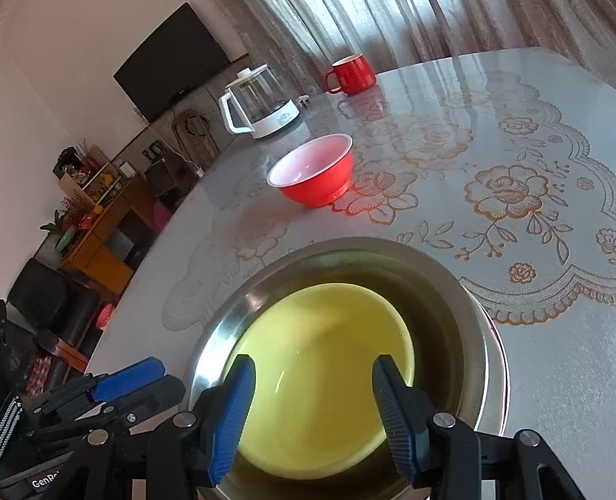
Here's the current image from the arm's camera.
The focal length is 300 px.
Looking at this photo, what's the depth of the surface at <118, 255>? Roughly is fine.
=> around 271 cm
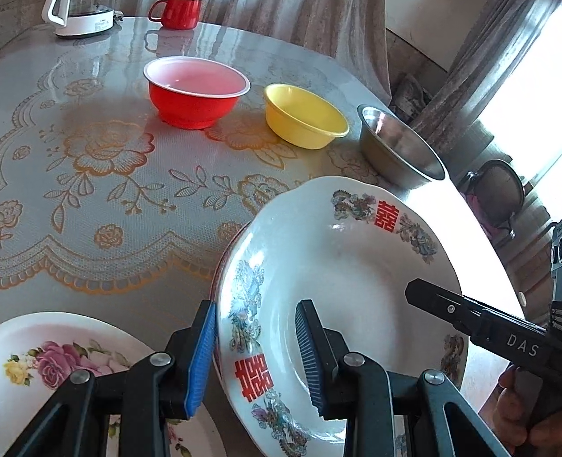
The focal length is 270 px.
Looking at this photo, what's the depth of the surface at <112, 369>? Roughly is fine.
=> around 11 cm
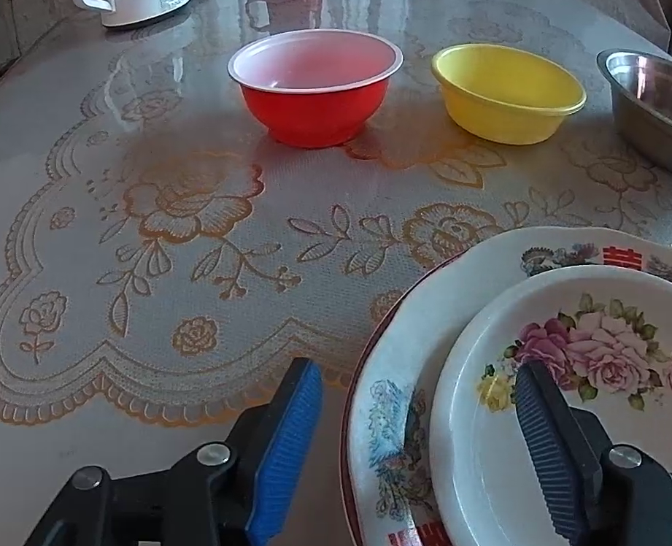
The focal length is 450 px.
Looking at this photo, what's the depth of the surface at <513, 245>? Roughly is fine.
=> around 17 cm
